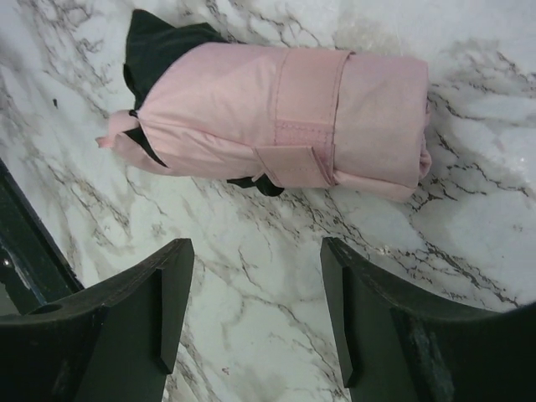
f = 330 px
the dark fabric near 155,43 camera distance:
0.182m
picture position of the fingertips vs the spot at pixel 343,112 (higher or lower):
lower
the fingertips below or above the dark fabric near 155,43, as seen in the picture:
below
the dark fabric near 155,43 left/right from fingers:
0.057m left
